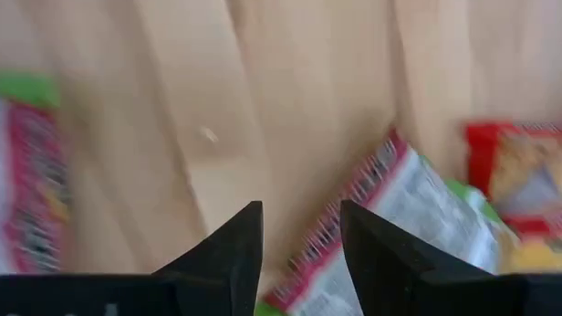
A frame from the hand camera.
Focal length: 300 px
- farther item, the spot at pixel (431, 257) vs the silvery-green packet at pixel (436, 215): silvery-green packet at pixel (436, 215)
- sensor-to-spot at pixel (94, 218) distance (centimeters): 15.2
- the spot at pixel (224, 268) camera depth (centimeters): 5.9
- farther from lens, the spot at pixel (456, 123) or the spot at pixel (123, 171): spot at pixel (456, 123)
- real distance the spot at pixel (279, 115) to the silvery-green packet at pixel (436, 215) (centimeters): 10.5
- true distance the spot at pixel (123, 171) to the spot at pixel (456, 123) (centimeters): 20.0
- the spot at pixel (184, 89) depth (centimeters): 14.8
